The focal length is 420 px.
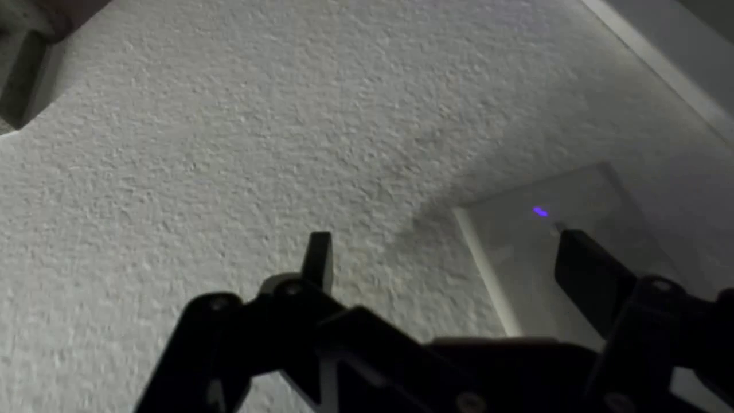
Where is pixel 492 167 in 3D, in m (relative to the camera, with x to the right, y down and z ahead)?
(0.060, -0.019, 0.206)

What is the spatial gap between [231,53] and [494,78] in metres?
0.184

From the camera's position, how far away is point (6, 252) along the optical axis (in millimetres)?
230

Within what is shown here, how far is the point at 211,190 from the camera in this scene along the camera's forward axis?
9.06 inches

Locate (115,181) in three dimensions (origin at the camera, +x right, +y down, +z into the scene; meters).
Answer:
(-0.149, -0.015, 0.247)

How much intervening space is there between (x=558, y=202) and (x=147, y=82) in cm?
28.1

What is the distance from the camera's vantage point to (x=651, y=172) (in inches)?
7.49

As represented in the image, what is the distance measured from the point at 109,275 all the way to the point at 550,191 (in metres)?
0.218

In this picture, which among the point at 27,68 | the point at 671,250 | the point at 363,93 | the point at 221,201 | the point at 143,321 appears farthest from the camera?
the point at 27,68

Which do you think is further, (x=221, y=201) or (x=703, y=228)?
(x=221, y=201)

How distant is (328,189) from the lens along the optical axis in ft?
0.710

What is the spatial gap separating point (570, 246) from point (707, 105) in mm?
115

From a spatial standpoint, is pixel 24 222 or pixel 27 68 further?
pixel 27 68

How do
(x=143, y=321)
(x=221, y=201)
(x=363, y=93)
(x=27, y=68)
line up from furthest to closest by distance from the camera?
(x=27, y=68) → (x=363, y=93) → (x=221, y=201) → (x=143, y=321)

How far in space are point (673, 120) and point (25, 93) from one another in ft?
1.374

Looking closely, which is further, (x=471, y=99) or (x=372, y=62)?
(x=372, y=62)

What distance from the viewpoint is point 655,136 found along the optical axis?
0.201 metres

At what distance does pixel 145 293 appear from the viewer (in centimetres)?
20.1

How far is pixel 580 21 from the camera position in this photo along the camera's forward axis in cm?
25.6

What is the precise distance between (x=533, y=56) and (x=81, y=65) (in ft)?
1.085

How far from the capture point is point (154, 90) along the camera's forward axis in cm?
29.2

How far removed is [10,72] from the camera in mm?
307

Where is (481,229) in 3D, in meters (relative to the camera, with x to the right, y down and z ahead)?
(0.050, 0.010, 0.188)
